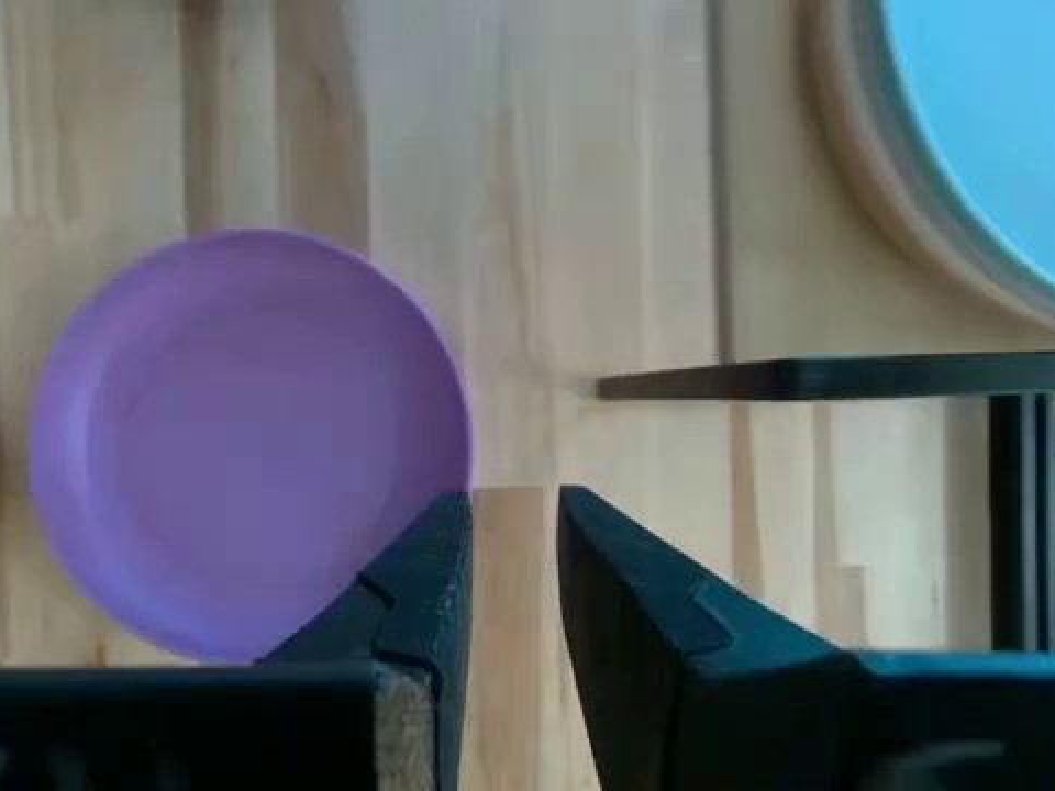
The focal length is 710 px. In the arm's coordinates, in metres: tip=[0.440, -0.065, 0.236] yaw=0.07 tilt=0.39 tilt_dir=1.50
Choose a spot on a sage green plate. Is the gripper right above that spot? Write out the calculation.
Sage green plate: pixel (1031, 132)
Spot straight below the gripper: (445, 449)
Gap right in the image ≈ 0.152 m
Gap up in the image ≈ 0.093 m
Image right, in the arm's axes = (cos(yaw), sin(yaw)) = (cos(0.07), sin(0.07)) = (0.998, 0.070)
Image up, in the arm's axes = (-sin(yaw), cos(yaw)) = (-0.070, 0.998)
Move = gap right * image right + gap up * image up = 0.152 * (0.998, 0.070) + 0.093 * (-0.070, 0.998) = (0.145, 0.103) m
Goal = tip + move = (0.440, -0.065) + (0.145, 0.103) = (0.585, 0.038) m
Length of the move = sqrt(0.145^2 + 0.103^2) = 0.178 m
Lined up (within 0.02 m)? 0.178 >= 0.02, so no
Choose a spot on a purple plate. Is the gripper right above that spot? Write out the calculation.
Purple plate: pixel (251, 440)
Spot straight below the gripper: (445, 449)
Gap right in the image ≈ -0.092 m
Gap up in the image ≈ 0.004 m
Image right, in the arm's axes = (cos(yaw), sin(yaw)) = (cos(0.07), sin(0.07)) = (0.998, 0.070)
Image up, in the arm's axes = (-sin(yaw), cos(yaw)) = (-0.070, 0.998)
Move = gap right * image right + gap up * image up = -0.092 * (0.998, 0.070) + 0.004 * (-0.070, 0.998) = (-0.092, -0.002) m
Goal = tip + move = (0.440, -0.065) + (-0.092, -0.002) = (0.348, -0.067) m
Length of the move = sqrt((-0.092)^2 + (-0.002)^2) = 0.092 m
Lined up (within 0.02 m)? 0.092 >= 0.02, so no
